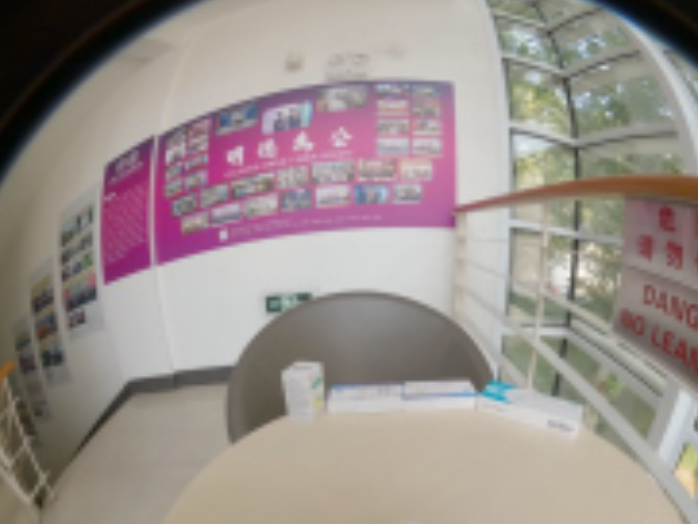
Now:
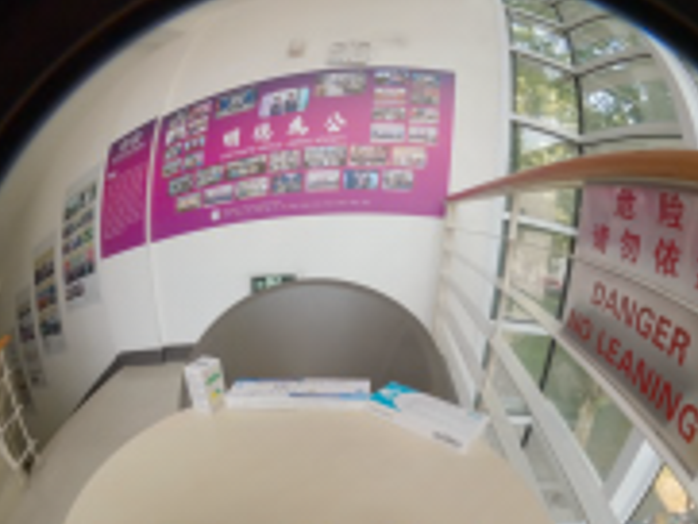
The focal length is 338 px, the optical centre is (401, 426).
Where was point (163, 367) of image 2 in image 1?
[176, 394]
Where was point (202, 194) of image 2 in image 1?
[209, 214]
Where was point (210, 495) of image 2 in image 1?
[359, 500]
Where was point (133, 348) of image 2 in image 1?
[142, 375]
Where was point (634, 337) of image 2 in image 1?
[685, 329]
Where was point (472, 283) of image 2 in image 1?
[488, 288]
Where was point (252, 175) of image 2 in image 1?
[259, 193]
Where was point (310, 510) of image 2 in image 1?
[475, 499]
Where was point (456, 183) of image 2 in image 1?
[464, 193]
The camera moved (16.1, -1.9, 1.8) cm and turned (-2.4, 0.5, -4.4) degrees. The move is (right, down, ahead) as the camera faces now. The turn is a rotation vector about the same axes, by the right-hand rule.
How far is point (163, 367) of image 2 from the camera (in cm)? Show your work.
Same point in image 1: (176, 394)
Lens distortion: too large to triangulate
Estimated depth ≈ 228.3 cm
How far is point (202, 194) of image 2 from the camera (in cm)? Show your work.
Same point in image 1: (209, 214)
Lens distortion: too large to triangulate
Estimated depth ≈ 159.5 cm
